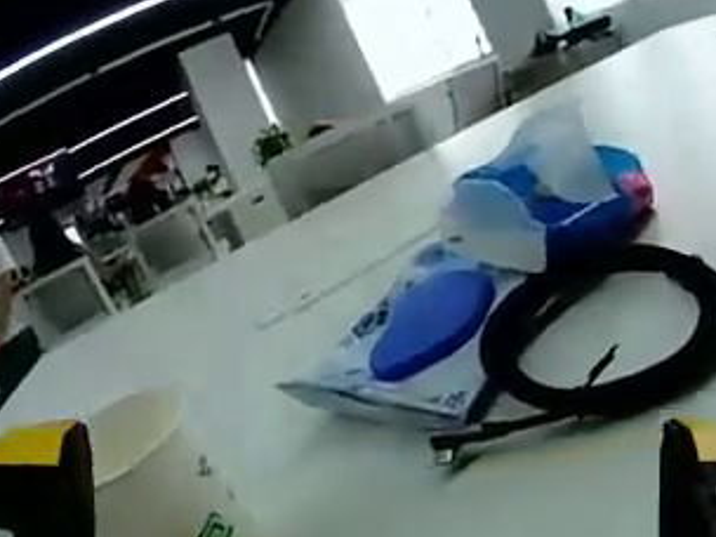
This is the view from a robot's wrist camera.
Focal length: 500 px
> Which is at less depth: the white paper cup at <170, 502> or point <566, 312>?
the white paper cup at <170, 502>
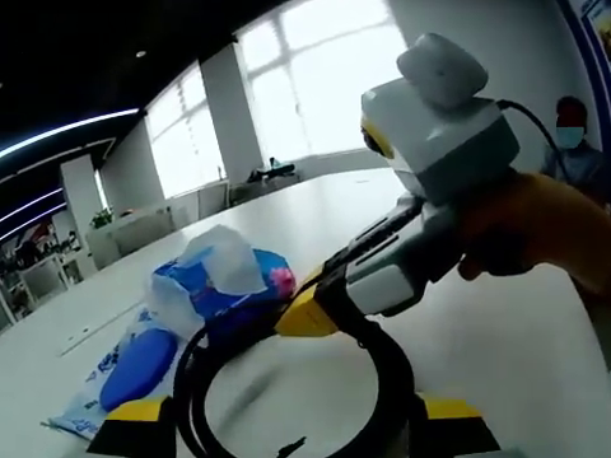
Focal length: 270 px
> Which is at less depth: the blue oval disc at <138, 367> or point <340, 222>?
the blue oval disc at <138, 367>
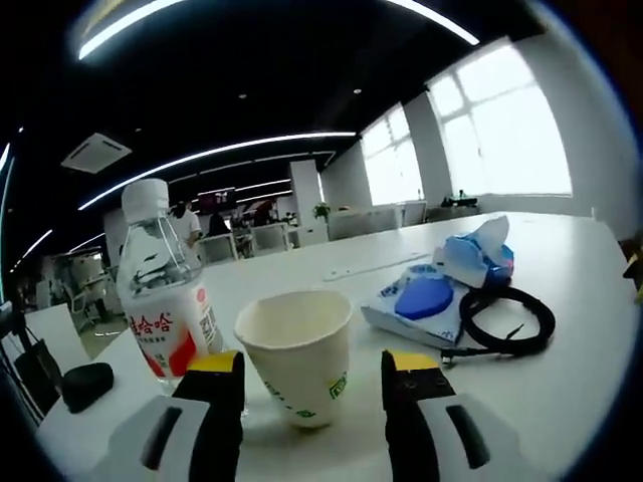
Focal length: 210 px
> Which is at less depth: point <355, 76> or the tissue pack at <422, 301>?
the tissue pack at <422, 301>
